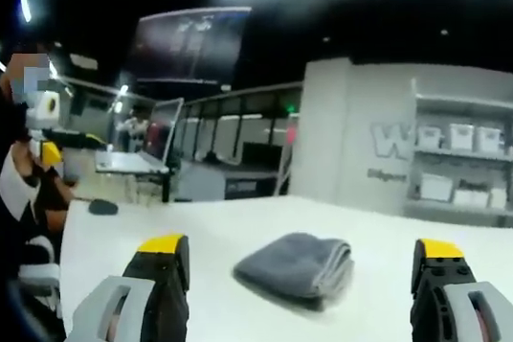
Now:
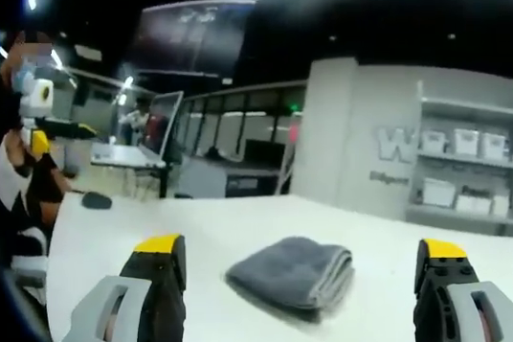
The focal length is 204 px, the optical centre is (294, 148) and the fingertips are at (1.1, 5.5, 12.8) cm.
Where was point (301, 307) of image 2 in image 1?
[305, 296]
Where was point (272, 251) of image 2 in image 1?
[277, 246]
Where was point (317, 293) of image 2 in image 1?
[319, 282]
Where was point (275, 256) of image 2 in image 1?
[279, 250]
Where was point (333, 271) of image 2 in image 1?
[334, 262]
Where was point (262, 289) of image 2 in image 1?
[268, 282]
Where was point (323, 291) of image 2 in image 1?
[325, 280]
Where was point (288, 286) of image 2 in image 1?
[293, 278]
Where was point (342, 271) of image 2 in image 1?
[342, 262]
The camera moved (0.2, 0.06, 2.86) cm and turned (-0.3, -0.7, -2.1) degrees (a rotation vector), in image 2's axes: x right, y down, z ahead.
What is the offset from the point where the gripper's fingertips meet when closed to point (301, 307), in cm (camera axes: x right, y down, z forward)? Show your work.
Match in image 1: (305, 296)
Lens distortion: too large to triangulate
Depth ≈ 21.6 cm
Right of the camera ≈ 1.0 cm
Down from the camera ≈ 21.8 cm
Offset = (right, down, depth) - fingertips = (1.0, 21.8, 21.6) - (1.1, 5.5, 12.8) = (-0.1, 16.3, 8.8) cm
Is that point where the fingertips would close? no
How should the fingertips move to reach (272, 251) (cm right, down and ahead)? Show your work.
Match in image 1: (277, 246)
Lens distortion: too large to triangulate
Depth ≈ 34.7 cm
Right of the camera ≈ -4.2 cm
Down from the camera ≈ 19.4 cm
Offset = (right, down, depth) - fingertips = (-4.2, 19.4, 34.7) - (1.1, 5.5, 12.8) = (-5.3, 13.9, 21.9) cm
Is that point where the fingertips would close? no
